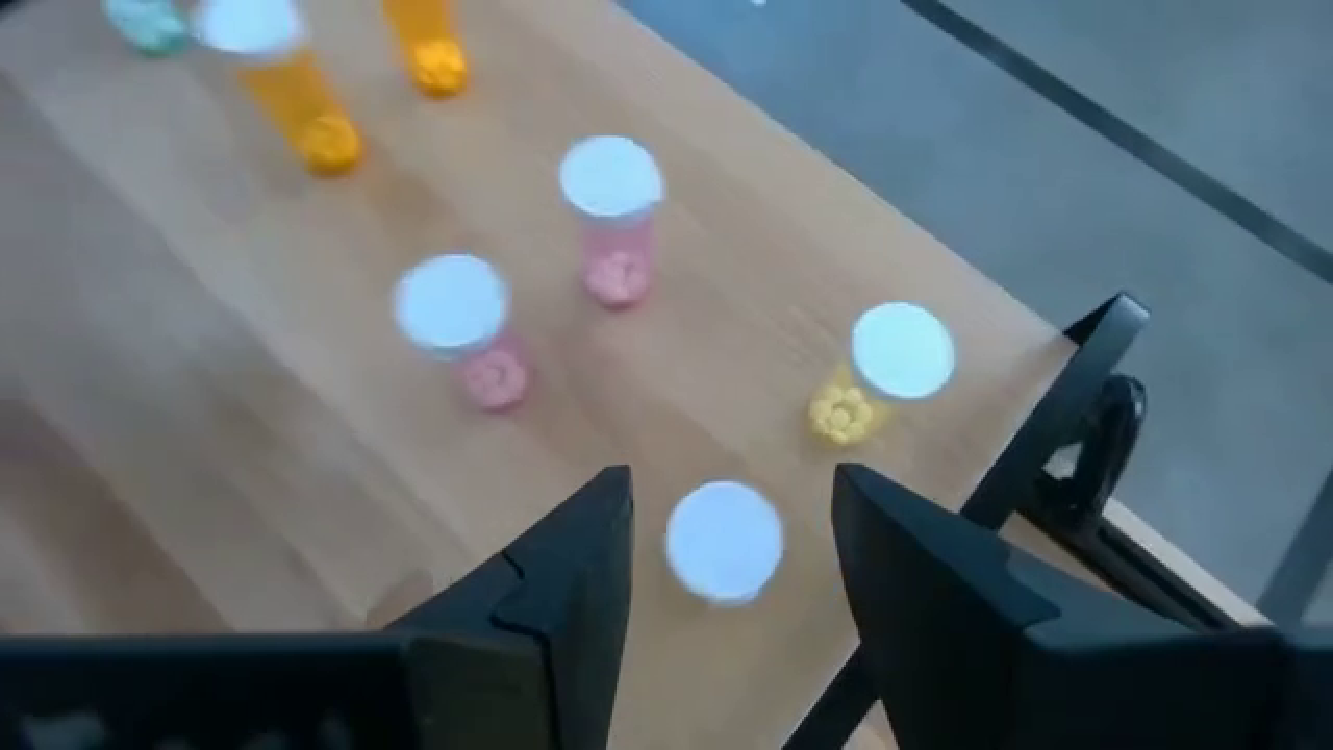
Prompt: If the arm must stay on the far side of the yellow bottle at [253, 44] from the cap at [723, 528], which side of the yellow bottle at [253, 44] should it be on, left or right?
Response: left

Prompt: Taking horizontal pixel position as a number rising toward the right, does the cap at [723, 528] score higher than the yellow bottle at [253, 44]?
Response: yes

